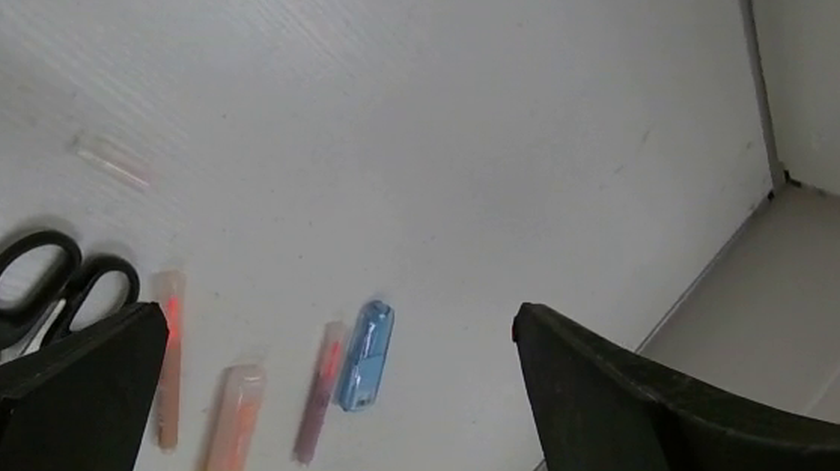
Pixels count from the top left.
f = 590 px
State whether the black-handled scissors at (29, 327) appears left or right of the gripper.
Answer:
left
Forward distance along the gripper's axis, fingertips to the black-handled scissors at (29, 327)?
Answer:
0.059 m
